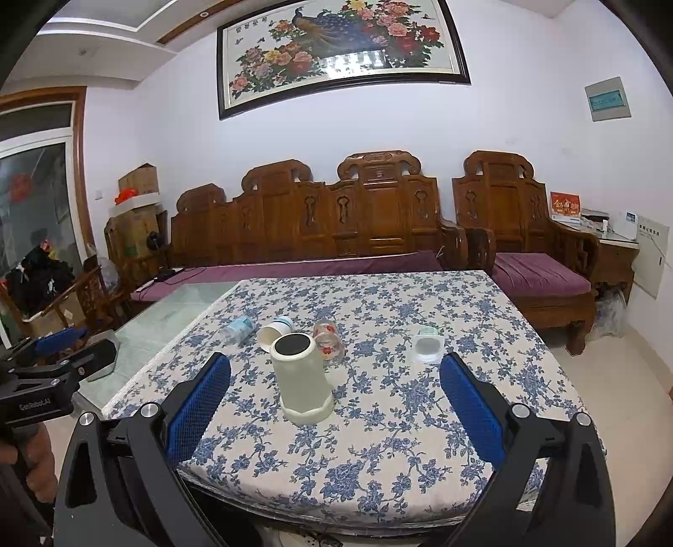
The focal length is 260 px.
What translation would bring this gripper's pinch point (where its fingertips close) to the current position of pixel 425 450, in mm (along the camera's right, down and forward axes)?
(128, 202, 170)

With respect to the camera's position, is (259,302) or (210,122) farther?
(210,122)

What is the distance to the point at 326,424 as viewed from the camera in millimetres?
374

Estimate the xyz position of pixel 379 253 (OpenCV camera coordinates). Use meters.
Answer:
(0.274, -0.187, 1.578)

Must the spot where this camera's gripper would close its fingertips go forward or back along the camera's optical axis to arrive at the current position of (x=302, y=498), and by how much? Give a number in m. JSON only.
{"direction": "forward", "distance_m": 0.122}

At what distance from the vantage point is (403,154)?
4.674ft

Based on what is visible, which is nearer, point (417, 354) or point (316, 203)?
point (417, 354)

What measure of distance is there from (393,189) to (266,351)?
129.2 centimetres

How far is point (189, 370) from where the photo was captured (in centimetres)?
52.1

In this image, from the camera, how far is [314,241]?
166.0 cm

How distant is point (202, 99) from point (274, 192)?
1124mm

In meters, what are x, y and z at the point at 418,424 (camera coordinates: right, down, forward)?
(0.130, 0.219, 0.347)

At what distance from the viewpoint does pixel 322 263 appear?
5.057ft

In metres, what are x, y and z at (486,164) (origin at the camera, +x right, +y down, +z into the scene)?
(0.955, -0.754, 1.313)

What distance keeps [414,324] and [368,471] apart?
0.399 meters

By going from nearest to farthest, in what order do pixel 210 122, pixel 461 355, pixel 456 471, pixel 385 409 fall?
pixel 456 471 → pixel 385 409 → pixel 461 355 → pixel 210 122

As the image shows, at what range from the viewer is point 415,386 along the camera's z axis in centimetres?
42.7

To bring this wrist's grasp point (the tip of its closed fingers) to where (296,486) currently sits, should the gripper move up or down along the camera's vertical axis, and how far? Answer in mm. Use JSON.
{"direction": "down", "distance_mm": 236}

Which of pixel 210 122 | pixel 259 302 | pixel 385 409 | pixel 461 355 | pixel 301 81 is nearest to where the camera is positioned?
pixel 385 409

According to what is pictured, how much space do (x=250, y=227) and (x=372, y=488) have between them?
1773 mm

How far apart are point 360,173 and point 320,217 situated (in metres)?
0.379

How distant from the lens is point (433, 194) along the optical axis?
144.6 centimetres

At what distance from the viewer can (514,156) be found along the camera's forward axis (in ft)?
4.046

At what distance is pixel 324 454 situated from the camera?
1.046ft

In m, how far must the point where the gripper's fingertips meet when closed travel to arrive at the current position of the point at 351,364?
0.404

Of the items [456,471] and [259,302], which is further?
[259,302]

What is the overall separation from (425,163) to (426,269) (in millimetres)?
719
